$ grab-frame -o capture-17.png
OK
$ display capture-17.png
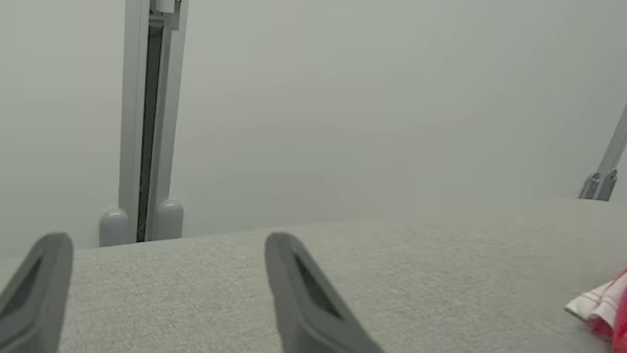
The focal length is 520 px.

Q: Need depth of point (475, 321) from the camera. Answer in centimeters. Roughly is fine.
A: I'd estimate 31 cm.
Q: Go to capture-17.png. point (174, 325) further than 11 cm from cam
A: yep
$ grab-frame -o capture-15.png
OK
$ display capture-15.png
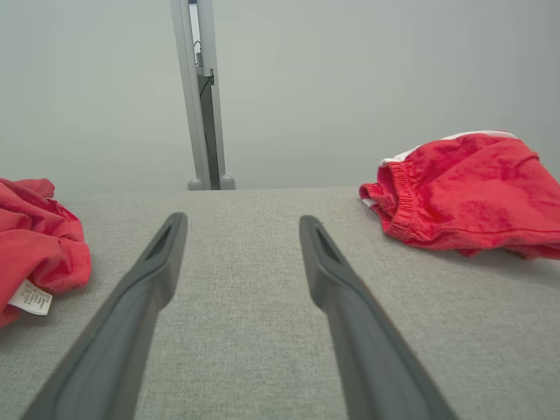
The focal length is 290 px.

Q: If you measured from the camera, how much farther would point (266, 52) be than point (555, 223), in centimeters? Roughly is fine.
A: It's 36 cm deeper.
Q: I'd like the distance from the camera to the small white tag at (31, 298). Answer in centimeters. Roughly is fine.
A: It's 19 cm away.
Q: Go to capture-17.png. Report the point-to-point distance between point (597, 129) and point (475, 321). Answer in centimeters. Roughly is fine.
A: About 102 cm.
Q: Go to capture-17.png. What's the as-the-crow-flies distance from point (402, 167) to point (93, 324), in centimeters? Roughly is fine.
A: Looks like 74 cm.
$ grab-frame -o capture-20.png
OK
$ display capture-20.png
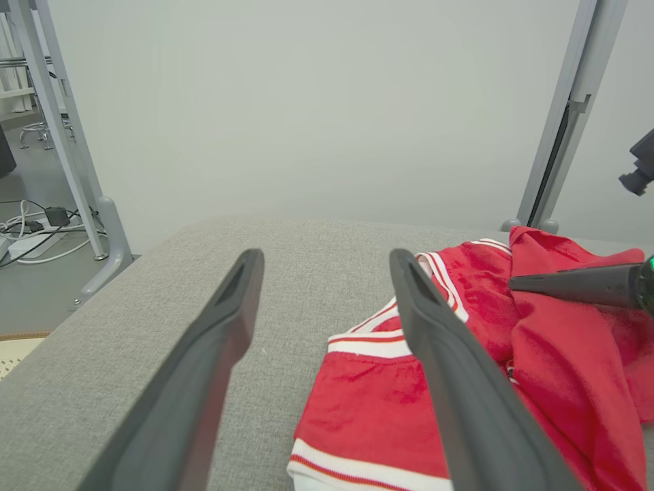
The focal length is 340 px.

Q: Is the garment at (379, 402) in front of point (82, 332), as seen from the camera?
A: yep
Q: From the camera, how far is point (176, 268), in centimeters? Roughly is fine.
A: Somewhere near 36 cm.
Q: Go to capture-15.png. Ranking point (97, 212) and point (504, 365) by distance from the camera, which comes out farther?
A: It's point (97, 212).
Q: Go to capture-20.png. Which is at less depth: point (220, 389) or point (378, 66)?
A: Looks like point (220, 389).
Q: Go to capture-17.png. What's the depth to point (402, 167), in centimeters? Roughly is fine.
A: About 93 cm from the camera.
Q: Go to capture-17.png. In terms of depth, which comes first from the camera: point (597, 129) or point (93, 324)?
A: Pretty sure it's point (93, 324).
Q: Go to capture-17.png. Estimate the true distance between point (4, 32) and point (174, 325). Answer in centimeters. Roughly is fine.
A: Estimated: 41 cm.
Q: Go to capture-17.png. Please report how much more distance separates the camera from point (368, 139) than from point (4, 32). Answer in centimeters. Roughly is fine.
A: The gap is 38 cm.
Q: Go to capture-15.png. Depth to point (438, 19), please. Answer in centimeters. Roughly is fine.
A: Somewhere near 61 cm.
